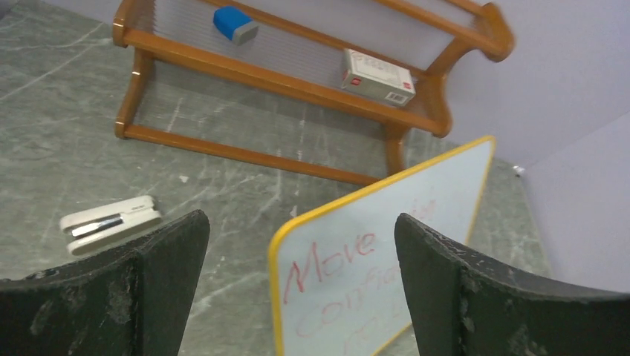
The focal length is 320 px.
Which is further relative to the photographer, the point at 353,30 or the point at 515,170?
the point at 515,170

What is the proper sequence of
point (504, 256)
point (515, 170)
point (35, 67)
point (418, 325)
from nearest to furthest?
1. point (418, 325)
2. point (35, 67)
3. point (504, 256)
4. point (515, 170)

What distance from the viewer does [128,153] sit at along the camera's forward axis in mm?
468

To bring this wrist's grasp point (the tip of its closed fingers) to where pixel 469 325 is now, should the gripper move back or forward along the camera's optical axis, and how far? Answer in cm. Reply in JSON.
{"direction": "back", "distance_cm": 7.2}

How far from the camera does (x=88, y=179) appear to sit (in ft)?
1.409

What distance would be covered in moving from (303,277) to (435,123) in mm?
375

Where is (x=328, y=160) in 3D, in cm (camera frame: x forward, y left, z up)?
(61.0, -2.6, 3.7)

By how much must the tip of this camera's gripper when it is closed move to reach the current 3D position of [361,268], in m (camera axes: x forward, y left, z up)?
(0.177, -0.054, -0.073)

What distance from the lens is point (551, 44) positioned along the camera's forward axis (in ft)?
1.850

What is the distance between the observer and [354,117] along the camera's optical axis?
0.693 m

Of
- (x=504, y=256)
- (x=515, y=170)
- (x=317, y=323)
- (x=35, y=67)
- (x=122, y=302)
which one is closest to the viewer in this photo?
(x=122, y=302)

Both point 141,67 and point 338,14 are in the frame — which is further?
point 338,14

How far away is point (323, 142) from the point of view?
628 millimetres

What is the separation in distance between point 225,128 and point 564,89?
0.678 m

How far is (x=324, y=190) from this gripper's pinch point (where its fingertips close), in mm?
423

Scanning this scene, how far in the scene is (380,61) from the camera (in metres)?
0.498

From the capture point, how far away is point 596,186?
0.708 metres

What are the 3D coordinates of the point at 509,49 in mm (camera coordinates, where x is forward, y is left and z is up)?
(432, -266, 178)

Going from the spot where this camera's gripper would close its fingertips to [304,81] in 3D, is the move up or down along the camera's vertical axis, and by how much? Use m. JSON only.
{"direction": "up", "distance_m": 0.157}

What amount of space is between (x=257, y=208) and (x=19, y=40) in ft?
1.467

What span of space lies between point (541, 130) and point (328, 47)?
568 mm

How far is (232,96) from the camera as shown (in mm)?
594

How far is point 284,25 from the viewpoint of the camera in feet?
1.653

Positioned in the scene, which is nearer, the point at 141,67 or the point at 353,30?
the point at 141,67

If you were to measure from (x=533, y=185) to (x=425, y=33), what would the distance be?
1.819 ft

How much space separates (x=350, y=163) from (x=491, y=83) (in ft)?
1.096

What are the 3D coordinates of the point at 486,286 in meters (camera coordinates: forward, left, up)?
(0.070, -0.038, -0.023)
